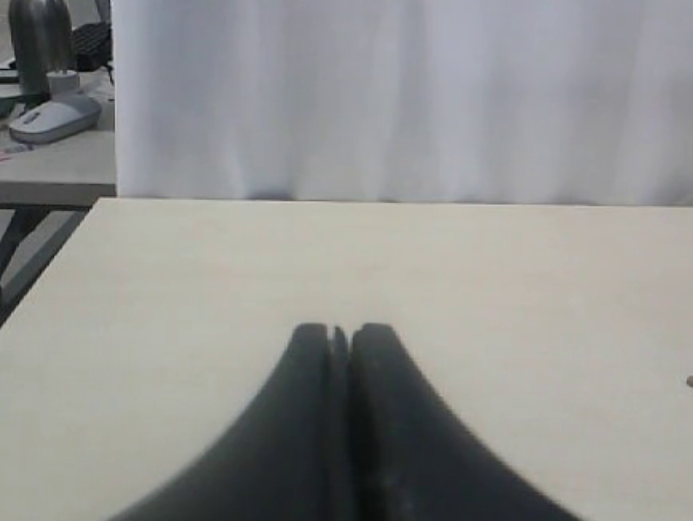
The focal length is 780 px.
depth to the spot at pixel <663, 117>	66 centimeters
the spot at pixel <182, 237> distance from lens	66 centimeters
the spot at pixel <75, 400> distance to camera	47 centimeters
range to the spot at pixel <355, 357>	11 centimeters
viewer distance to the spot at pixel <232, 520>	6 centimeters
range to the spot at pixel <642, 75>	64 centimeters
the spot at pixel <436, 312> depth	55 centimeters
